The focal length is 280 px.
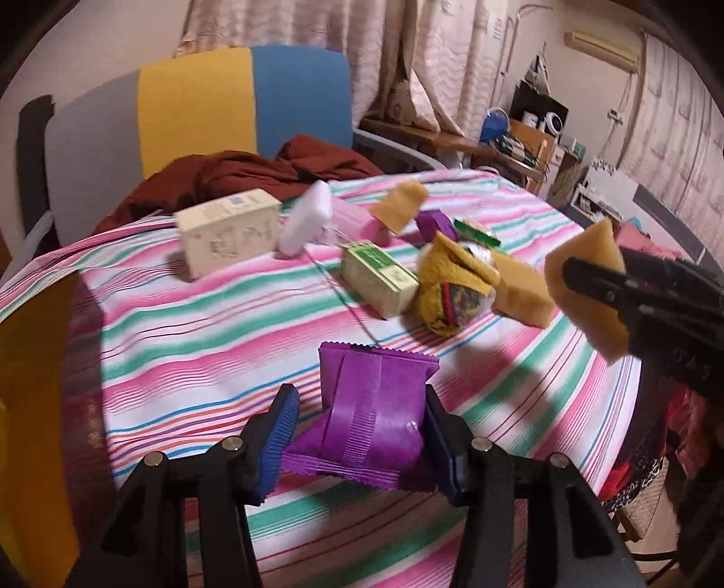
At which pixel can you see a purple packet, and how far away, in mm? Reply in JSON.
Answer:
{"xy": [373, 416], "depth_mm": 89}

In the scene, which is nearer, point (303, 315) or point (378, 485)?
point (378, 485)

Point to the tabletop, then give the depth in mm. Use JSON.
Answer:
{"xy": [204, 344], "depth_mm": 184}

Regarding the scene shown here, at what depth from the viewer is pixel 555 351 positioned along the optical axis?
8.77 inches

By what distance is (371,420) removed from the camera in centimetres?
8.8

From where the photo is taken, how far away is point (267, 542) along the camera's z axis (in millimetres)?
103

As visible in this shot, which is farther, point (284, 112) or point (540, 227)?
point (284, 112)

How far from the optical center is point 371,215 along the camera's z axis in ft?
0.94

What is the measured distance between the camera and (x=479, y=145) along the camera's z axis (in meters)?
1.09

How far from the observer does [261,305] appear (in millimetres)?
217

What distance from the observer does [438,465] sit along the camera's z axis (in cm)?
7.8

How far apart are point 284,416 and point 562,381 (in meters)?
0.24

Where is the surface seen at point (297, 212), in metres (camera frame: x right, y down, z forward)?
(-0.058, -0.104, 0.260)

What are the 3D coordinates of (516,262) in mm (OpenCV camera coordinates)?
(183, -61, 274)

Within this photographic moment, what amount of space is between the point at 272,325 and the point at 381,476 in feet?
0.49

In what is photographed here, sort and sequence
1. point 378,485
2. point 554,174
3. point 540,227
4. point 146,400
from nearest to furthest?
point 378,485 → point 146,400 → point 540,227 → point 554,174

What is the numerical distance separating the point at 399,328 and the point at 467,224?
172 mm

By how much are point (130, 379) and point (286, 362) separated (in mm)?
123

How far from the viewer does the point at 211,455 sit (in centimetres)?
6.7
